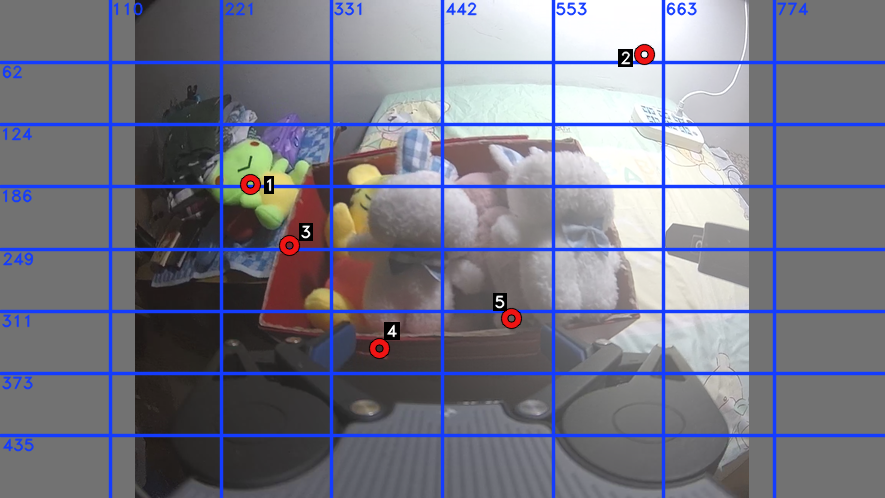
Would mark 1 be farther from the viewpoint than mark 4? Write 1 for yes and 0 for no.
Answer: 1
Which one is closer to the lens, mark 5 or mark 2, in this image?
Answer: Checking mark 5 against mark 2, the one with less depth is mark 5.
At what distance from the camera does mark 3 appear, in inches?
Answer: Measured from the camera, mark 3 is 9.3 inches away.
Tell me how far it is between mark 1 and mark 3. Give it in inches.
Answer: The vector from mark 1 to mark 3 has a length of 9.8 inches.
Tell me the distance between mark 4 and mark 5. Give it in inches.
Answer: The estimated distance from mark 5 to mark 4 is 3.6 inches.
